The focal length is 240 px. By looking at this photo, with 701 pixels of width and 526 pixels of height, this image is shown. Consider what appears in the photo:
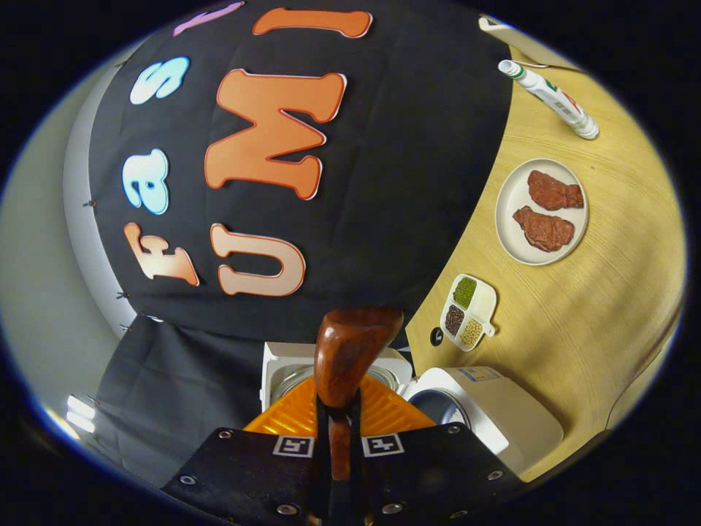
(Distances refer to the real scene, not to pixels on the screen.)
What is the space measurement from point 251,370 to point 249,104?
105.5cm

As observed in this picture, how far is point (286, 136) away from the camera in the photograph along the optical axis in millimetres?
461

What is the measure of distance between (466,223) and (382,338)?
2.176 ft

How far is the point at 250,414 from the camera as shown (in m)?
0.651

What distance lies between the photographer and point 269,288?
80.6 cm

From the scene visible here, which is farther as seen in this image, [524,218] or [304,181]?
[304,181]

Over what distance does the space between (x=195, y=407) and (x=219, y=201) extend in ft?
2.884

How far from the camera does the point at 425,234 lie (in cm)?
65.5

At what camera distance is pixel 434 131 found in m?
0.456

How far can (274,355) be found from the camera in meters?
0.249

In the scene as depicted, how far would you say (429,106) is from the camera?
412 mm

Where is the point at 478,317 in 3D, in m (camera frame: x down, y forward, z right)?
(0.133, 0.452, 0.284)

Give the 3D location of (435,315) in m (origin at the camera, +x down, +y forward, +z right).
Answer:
(0.176, 0.663, 0.259)

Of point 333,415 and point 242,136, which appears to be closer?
point 333,415

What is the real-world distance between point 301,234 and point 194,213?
35.3 centimetres

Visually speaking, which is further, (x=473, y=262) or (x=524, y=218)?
(x=473, y=262)

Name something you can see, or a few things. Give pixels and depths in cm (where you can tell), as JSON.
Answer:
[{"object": "plate", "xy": [540, 212]}, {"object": "tube", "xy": [548, 99]}, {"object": "rice cooker", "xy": [493, 416], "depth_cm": 16.7}, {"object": "wooden spoon", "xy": [347, 351], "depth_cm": 7.8}, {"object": "counter", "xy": [596, 329]}]

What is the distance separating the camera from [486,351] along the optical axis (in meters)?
0.408
